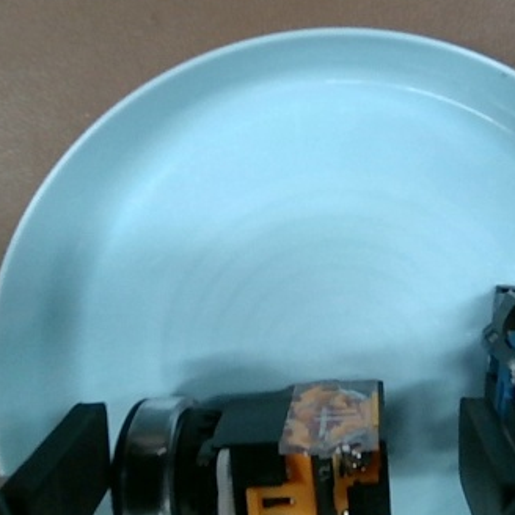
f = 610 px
(1) i need the depth for the light blue plate at (321, 195)
Solution: 168 millimeters
(2) In the wrist image, what vertical offset does the light blue plate at (321, 195) have from the end effector's pointing axis?
Solution: up 59 millimeters
(3) how much to nudge the hand left or right for the orange switch at (289, 468)
Solution: right 2 millimeters
